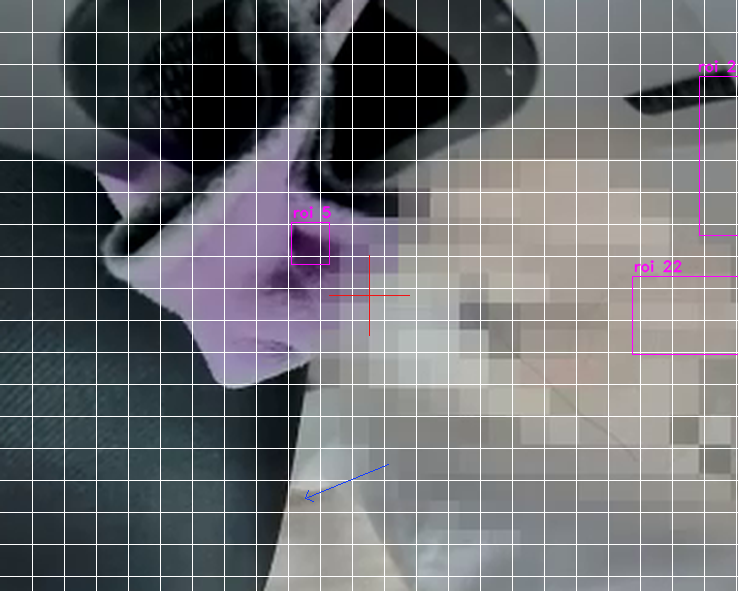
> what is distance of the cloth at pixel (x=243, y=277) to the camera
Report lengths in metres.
0.096 meters
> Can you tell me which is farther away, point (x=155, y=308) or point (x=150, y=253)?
point (x=155, y=308)
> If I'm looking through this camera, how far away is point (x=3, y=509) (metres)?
0.095 meters
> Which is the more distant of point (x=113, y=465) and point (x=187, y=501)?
point (x=187, y=501)
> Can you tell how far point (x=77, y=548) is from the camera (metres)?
0.113 meters
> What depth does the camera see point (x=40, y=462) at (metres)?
0.102 meters
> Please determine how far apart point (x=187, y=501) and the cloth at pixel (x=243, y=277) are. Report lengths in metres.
0.118 meters
